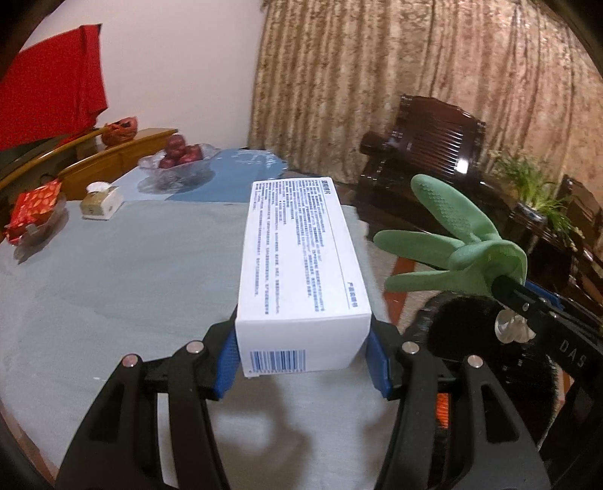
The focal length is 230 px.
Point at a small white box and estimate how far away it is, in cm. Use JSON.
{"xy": [304, 310], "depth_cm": 8.9}
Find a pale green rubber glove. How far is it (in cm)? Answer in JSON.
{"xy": [497, 254], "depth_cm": 11.6}
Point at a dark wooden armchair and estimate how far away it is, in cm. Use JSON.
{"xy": [434, 138], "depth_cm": 140.0}
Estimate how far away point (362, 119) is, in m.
1.807
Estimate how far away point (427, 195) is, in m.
0.128
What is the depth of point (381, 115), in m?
1.688
